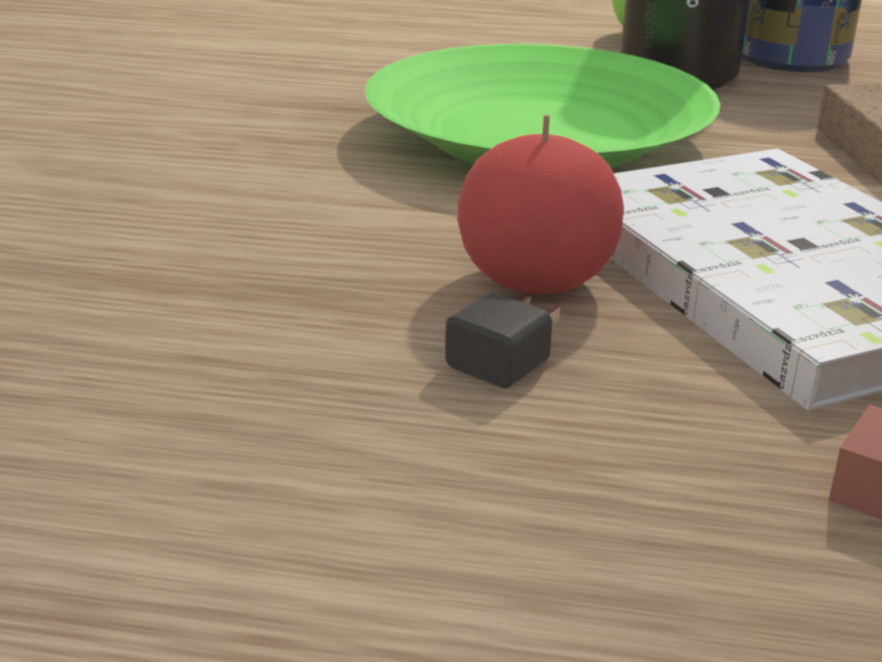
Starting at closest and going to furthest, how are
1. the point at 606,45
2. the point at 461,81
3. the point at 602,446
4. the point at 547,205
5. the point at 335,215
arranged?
the point at 602,446, the point at 547,205, the point at 335,215, the point at 461,81, the point at 606,45

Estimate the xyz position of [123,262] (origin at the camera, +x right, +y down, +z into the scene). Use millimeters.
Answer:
(-130, -28, 486)

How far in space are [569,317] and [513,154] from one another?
0.214ft

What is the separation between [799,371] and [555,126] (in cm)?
27.1

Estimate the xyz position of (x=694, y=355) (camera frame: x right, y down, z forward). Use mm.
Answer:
(91, 9, 429)

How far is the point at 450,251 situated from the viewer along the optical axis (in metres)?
0.502

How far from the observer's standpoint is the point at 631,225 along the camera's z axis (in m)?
0.484

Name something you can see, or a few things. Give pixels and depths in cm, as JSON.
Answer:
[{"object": "charger", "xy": [499, 338], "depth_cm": 39.7}, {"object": "book", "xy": [765, 266], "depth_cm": 45.2}]

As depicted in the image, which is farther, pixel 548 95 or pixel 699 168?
pixel 548 95

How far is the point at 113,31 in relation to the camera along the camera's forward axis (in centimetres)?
79.7

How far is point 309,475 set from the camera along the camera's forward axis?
36.0 centimetres

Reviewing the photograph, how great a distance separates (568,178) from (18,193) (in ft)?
0.876

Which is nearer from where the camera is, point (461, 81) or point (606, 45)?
point (461, 81)

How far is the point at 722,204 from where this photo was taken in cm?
50.5

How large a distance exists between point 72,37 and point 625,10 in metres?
0.360

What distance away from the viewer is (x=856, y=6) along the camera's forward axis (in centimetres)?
73.3

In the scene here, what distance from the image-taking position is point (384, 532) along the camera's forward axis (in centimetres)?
33.7

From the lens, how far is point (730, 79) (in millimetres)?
707
